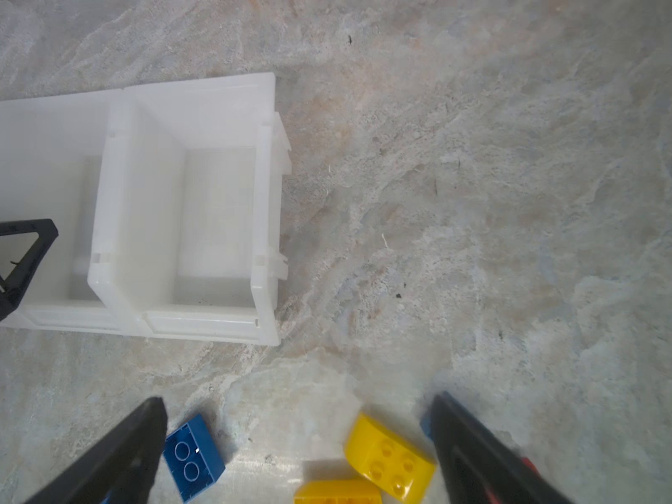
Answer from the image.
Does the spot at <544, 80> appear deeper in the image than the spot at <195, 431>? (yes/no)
Yes
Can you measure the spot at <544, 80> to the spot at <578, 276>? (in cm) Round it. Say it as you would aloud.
Fifteen centimetres
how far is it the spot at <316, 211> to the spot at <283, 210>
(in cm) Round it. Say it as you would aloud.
Three centimetres
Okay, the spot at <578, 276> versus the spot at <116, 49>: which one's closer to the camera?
The spot at <578, 276>
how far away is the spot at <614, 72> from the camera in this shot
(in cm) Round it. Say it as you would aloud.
Twenty-six centimetres
